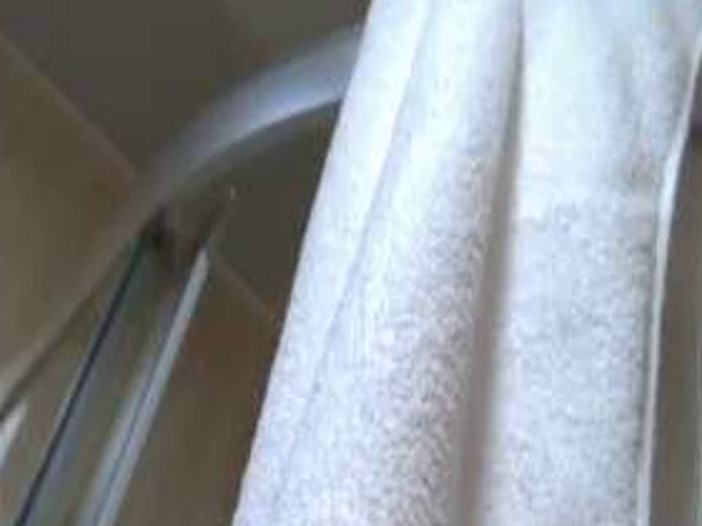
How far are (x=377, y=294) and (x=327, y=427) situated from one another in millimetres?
52

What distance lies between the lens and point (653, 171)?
410mm

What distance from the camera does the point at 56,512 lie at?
515mm

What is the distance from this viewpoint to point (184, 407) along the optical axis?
3.636 feet

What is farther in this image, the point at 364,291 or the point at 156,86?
the point at 156,86

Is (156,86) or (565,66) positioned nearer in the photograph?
(565,66)

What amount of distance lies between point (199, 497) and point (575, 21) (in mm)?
756

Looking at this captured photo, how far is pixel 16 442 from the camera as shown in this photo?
35.34 inches

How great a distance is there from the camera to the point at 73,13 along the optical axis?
1056mm

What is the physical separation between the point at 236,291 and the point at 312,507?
3.125 ft

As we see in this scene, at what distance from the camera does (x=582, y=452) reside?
1.066ft

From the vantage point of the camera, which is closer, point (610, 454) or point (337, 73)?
point (610, 454)

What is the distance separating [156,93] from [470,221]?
0.807 metres

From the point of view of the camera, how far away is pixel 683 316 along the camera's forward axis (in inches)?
16.22

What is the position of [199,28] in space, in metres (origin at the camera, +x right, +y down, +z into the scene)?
(-0.189, -0.216, 1.023)

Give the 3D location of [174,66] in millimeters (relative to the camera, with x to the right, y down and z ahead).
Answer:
(-230, -190, 1064)

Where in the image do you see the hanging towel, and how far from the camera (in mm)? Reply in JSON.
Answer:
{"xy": [492, 361], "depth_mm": 350}

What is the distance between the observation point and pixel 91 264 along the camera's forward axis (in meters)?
0.757
